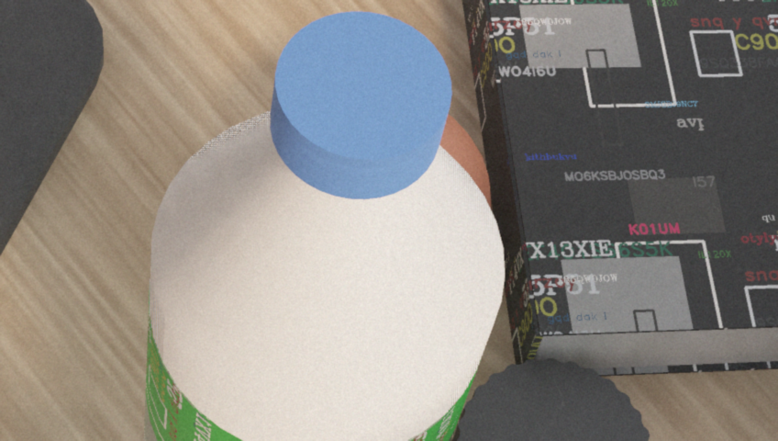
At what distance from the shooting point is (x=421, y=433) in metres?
0.39

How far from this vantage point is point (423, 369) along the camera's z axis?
0.36 metres

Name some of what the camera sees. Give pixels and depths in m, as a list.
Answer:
- bottle (325, 256): 0.345 m

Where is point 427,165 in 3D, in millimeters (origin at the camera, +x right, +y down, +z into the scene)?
(7, -9, 336)

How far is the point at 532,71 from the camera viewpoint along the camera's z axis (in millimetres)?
545

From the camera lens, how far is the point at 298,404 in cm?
36.2

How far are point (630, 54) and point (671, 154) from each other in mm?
34

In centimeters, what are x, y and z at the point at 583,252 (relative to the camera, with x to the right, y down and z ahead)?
(5.2, 0.8, 51.7)

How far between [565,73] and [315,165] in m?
0.23

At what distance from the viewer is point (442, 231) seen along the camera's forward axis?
356 mm

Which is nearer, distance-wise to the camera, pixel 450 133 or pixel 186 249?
pixel 186 249

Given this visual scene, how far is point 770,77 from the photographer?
554mm

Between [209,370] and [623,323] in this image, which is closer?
[209,370]

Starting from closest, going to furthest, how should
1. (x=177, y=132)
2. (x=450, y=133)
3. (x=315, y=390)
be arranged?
(x=315, y=390) < (x=450, y=133) < (x=177, y=132)

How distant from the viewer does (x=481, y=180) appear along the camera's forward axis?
0.50 meters

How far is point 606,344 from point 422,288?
0.560ft

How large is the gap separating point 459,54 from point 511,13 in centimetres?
2.9

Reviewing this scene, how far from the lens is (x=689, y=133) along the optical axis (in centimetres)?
54.1
